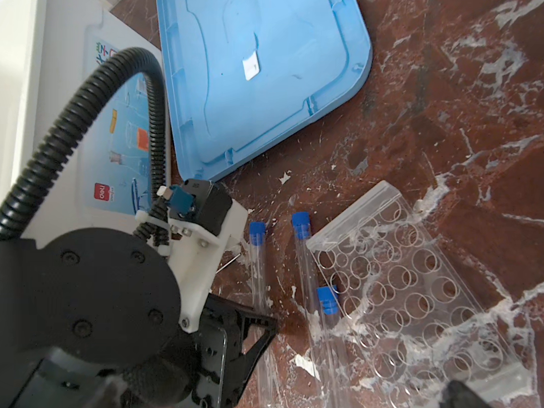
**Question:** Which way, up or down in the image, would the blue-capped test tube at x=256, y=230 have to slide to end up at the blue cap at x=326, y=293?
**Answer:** down

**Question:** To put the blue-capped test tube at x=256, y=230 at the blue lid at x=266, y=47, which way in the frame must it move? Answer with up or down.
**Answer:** up

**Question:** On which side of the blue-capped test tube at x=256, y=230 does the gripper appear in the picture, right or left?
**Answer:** right

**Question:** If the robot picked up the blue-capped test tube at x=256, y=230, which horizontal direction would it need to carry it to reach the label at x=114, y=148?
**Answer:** left

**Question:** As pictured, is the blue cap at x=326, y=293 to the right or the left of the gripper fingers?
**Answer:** right

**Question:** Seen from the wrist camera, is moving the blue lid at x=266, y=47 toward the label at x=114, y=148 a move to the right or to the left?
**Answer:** left

